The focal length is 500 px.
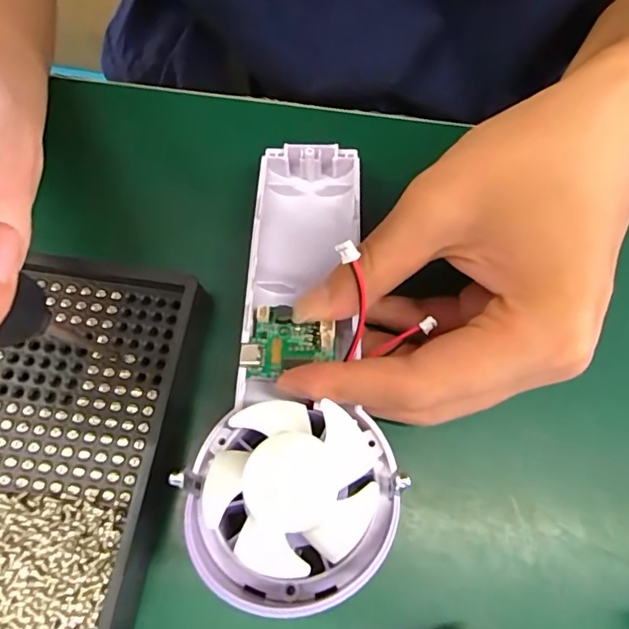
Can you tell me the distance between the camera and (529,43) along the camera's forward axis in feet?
0.874

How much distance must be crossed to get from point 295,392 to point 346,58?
8.54 inches

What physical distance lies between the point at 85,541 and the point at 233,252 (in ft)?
0.405

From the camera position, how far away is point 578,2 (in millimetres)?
240

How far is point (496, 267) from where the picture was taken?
0.145m

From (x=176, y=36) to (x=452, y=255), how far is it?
0.954 ft

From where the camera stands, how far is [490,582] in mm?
181

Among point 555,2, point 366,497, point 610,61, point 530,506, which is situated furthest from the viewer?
point 555,2

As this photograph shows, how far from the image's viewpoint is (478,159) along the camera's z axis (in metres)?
0.155

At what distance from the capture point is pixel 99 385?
190mm

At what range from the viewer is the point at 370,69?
29.7cm

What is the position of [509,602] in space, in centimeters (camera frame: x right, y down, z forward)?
(7.0, 10.4, 17.9)

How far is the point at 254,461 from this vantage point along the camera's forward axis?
0.146m

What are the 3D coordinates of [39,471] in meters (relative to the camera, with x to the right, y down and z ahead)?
(-0.095, 0.054, 0.180)

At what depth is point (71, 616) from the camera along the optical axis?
0.535ft

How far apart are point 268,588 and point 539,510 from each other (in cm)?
10.5

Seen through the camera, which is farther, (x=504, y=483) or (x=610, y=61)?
(x=504, y=483)

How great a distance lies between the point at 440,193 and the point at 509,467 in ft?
0.358

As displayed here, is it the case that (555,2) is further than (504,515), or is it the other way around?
(555,2)

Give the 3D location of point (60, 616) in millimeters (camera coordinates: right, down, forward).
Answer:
(-79, 94, 163)

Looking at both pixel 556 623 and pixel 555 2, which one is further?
pixel 555 2

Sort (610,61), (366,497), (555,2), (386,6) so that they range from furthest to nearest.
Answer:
(386,6) > (555,2) > (610,61) > (366,497)

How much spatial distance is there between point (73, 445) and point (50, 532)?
0.092ft
